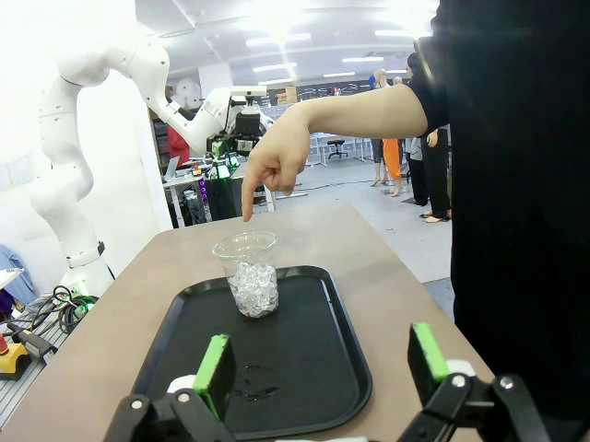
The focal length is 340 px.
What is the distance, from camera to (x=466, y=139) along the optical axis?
1.145ft

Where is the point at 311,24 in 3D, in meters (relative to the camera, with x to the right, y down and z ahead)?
(0.340, -3.061, 4.302)

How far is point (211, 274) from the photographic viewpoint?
61.2cm

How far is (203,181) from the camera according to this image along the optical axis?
3.19 m

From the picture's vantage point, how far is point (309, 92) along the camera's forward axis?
17.895ft

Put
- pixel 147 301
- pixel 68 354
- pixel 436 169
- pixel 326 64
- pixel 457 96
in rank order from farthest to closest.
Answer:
pixel 326 64 > pixel 436 169 > pixel 147 301 > pixel 68 354 > pixel 457 96

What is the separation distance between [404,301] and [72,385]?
17.75 inches

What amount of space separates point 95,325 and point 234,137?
0.45m

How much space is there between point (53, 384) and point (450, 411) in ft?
1.55

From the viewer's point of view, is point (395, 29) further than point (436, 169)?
Yes

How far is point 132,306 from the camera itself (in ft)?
1.77

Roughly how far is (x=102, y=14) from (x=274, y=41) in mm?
3836

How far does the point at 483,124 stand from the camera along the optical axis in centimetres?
31.2

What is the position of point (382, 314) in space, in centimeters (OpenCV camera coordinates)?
(11.8, 10.3, 40.1)

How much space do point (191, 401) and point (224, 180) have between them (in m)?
3.16

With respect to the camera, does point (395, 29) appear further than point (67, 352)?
Yes

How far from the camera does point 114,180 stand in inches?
71.39

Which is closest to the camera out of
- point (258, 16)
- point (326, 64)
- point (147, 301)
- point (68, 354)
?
point (68, 354)

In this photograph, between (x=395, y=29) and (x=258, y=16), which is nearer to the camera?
(x=258, y=16)

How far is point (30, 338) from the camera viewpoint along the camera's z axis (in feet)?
1.99

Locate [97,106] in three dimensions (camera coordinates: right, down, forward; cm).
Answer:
(-111.7, -73.7, 165.7)

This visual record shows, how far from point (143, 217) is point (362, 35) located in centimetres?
492.7

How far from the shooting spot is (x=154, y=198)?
1.94 metres
